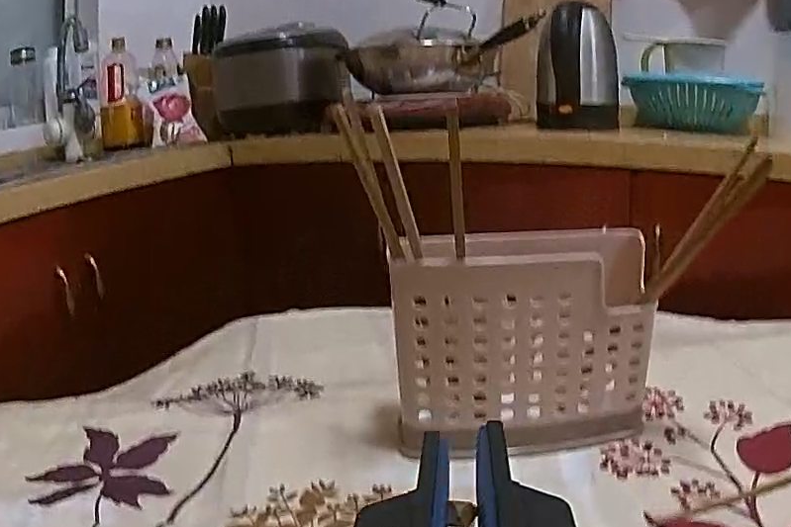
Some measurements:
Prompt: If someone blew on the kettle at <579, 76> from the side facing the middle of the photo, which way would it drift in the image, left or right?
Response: Right.

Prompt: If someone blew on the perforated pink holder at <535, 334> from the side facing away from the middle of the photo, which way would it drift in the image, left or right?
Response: Left.

